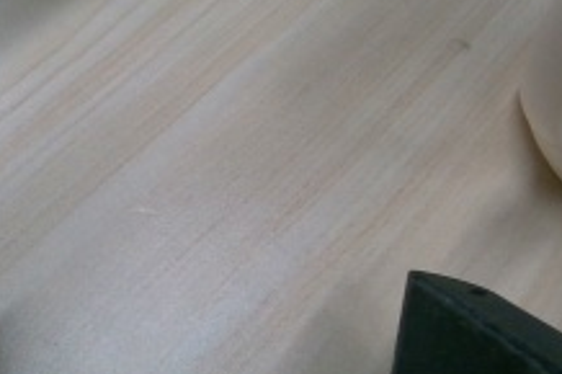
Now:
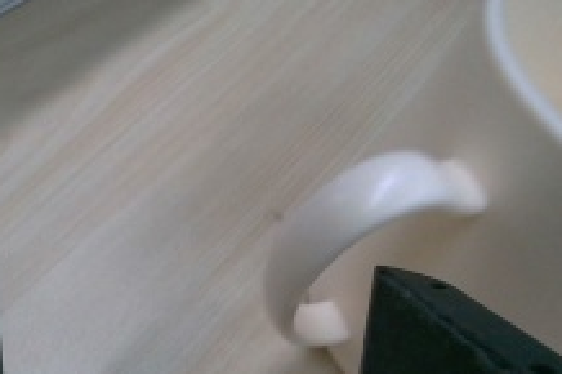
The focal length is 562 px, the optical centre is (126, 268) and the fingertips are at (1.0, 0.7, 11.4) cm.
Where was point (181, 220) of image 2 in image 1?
[345, 52]
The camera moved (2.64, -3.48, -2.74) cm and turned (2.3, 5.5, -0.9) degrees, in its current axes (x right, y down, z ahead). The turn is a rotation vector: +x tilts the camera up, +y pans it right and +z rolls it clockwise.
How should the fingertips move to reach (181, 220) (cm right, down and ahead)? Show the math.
Same point in image 1: (345, 52)
Lens distortion: small
With the camera's turn undone = (345, 52) rotated by (-2.3, -5.5, 0.9) degrees = (285, 87)
Parallax in y = 87 - 220 = -133 px
Pixels from centre = 87 - 268 = -181 px
Depth = (focal length × move down - pixels from centre × move ahead) / parallax = (562 × (-3.48) - (-181) × (-2.74)) / (-133) = (-1955.76 - 495.94) / (-133) = -2451.7 / (-133) = 18.4 cm
Right of the camera = (x - centre x) × depth / focal length = (181 - 126) × 18.4 / 562 = 1.8 cm
Down from the camera = (y - centre y) × depth / focal length = (220 - 268) × 18.4 / 562 = -1.6 cm
From the fingertips = (right, down, depth) - fingertips = (1.8, -1.6, 18.4) - (1.0, 0.7, 11.4) = (0.8, -2.3, 7.0) cm
Between the fingers? no
